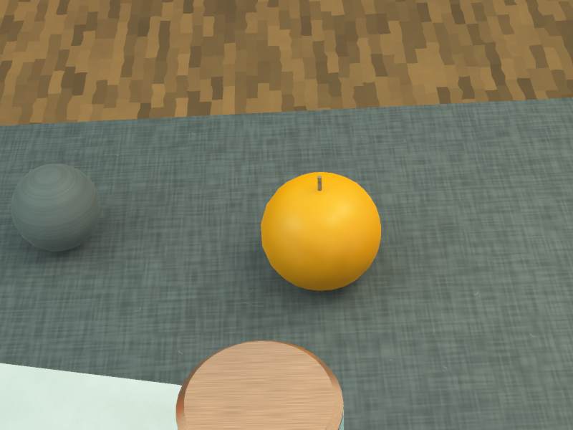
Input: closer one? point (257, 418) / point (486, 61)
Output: point (257, 418)
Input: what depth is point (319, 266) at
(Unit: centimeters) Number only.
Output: 61
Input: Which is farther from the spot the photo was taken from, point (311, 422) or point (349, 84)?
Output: point (349, 84)
